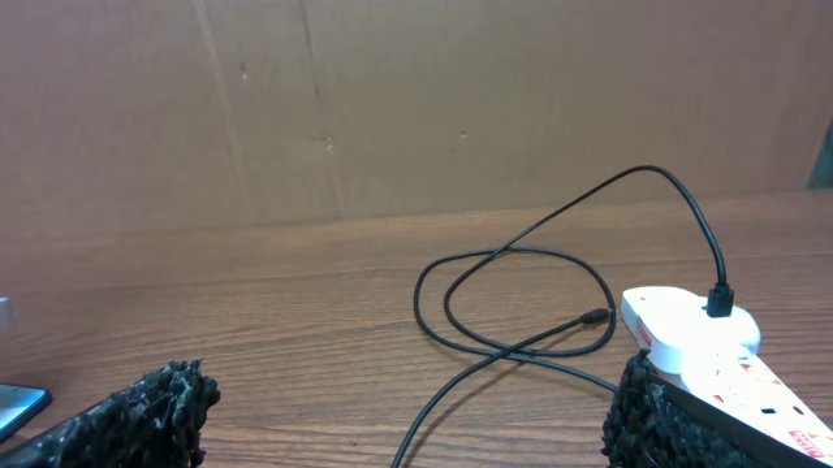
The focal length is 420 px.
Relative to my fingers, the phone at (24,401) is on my left.
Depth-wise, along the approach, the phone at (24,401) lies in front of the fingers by 19 cm.
